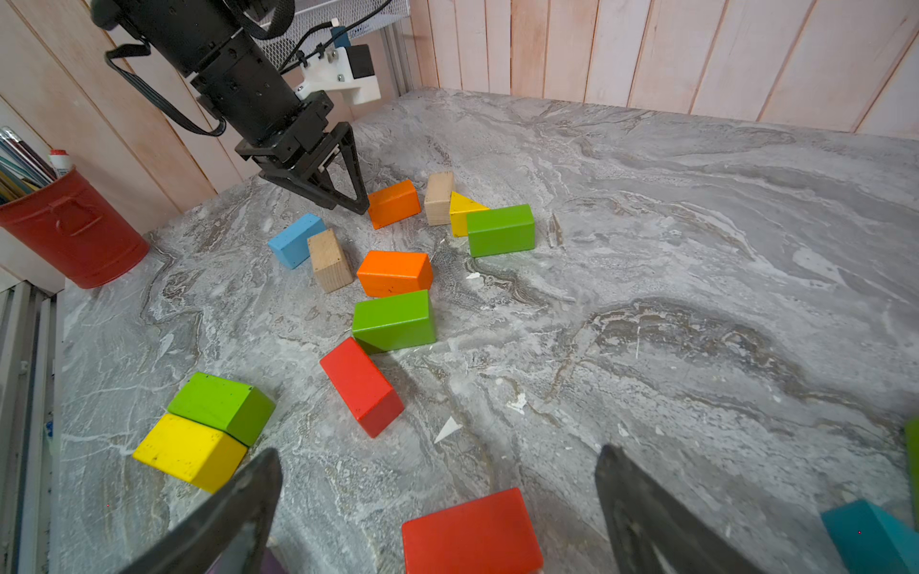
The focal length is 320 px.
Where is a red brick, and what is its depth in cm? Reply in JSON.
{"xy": [472, 532], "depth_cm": 14.7}
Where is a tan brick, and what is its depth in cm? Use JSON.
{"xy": [329, 259], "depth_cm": 30.8}
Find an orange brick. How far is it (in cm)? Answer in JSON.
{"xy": [393, 202], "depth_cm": 36.6}
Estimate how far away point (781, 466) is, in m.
0.163
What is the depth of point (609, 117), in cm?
45.4
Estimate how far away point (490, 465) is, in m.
0.190
